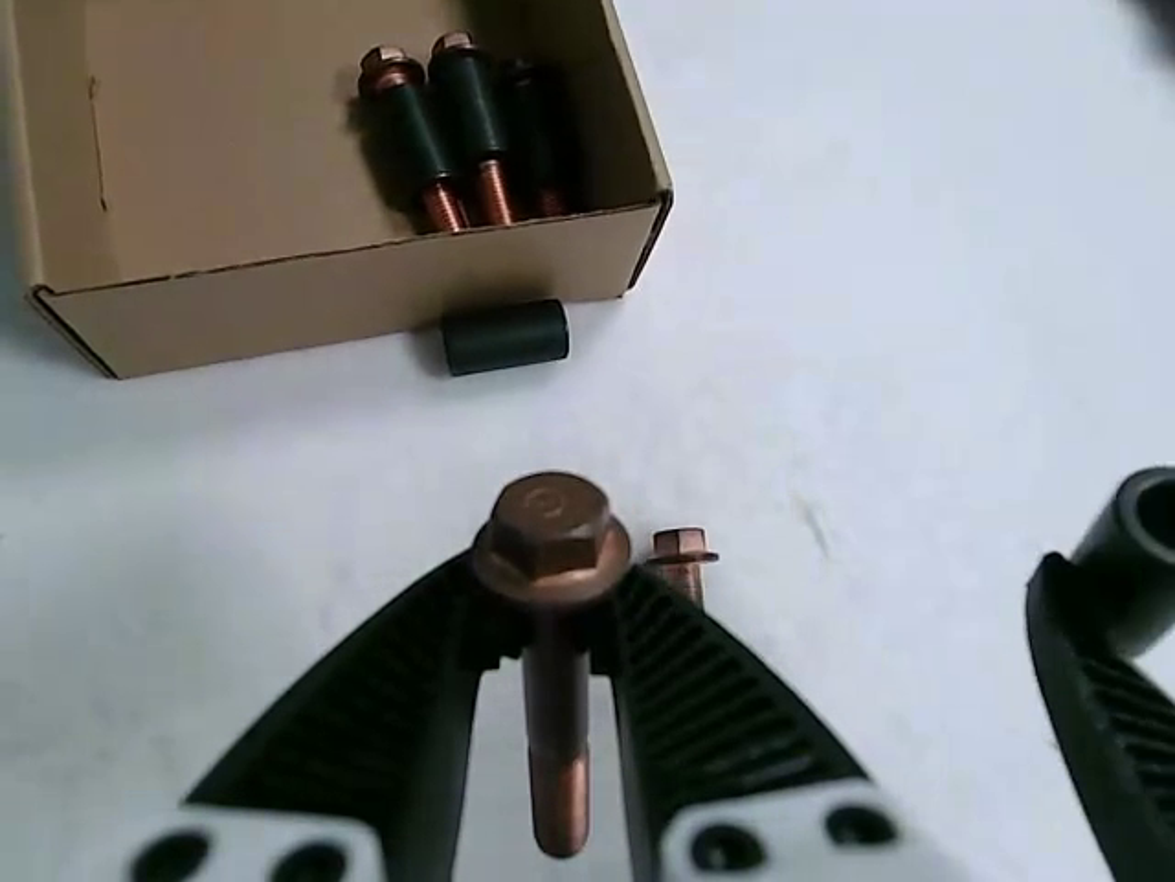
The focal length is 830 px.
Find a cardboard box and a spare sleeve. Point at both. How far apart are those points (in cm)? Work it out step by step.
Cardboard box: at (349, 296), depth ≈ 26.7 cm
Spare sleeve: at (507, 339), depth ≈ 28.5 cm
Difference across the image ≈ 5.0 cm
Depth difference = 28.5 - 26.7 = 1.8 cm
Straight-line distance = √(difference across the image² + depth difference²) = √(5.0² + 1.8²) = 5.3 cm
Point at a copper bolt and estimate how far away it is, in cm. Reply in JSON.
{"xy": [549, 660], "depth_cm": 12.3}
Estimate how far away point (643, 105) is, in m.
0.274
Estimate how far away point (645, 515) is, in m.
0.279
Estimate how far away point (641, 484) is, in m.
0.284
